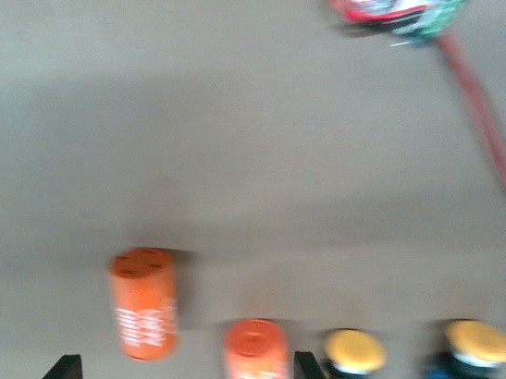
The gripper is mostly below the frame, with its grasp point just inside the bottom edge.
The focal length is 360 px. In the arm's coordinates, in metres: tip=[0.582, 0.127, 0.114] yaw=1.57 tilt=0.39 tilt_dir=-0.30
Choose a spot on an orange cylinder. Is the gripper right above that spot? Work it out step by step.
Orange cylinder: at (141, 273)
Going straight down, the gripper lands at: (218, 235)
Gap right in the picture ≈ -0.052 m
Gap up in the picture ≈ -0.016 m
Picture right, in the arm's axes = (cos(yaw), sin(yaw)) = (cos(1.57), sin(1.57)) = (0.001, 1.000)
Picture up, in the arm's axes = (-sin(yaw), cos(yaw)) = (-1.000, 0.001)
Move = gap right × picture right + gap up × picture up = -0.052 × (0.001, 1.000) + (-0.016) × (-1.000, 0.001) = (0.016, -0.052) m
Goal = tip + move = (0.582, 0.127) + (0.016, -0.052) = (0.598, 0.075) m
Distance to move = √(0.016² + (-0.052)²) = 0.054 m
Lined up (within 0.02 m)? 0.054 ≥ 0.02, so no
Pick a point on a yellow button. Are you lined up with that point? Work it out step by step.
Yellow button: at (478, 339)
Going straight down, the gripper lands at: (218, 235)
Gap right in the picture ≈ 0.198 m
Gap up in the picture ≈ -0.071 m
Picture right, in the arm's axes = (cos(yaw), sin(yaw)) = (cos(1.57), sin(1.57)) = (0.001, 1.000)
Picture up, in the arm's axes = (-sin(yaw), cos(yaw)) = (-1.000, 0.001)
Move = gap right × picture right + gap up × picture up = 0.198 × (0.001, 1.000) + (-0.071) × (-1.000, 0.001) = (0.071, 0.198) m
Goal = tip + move = (0.582, 0.127) + (0.071, 0.198) = (0.653, 0.325) m
Distance to move = √(0.071² + 0.198²) = 0.210 m
Lined up (within 0.02 m)? 0.210 ≥ 0.02, so no
